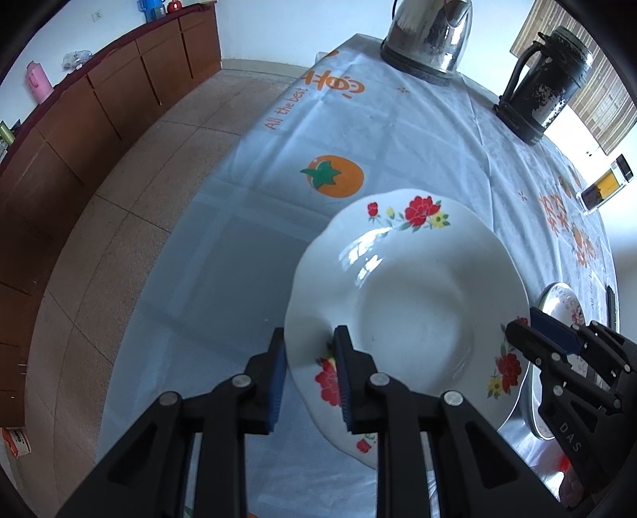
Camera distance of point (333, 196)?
20.4 centimetres

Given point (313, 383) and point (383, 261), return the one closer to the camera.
Point (313, 383)

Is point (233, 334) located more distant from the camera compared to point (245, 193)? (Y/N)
N

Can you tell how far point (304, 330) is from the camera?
11.6 centimetres

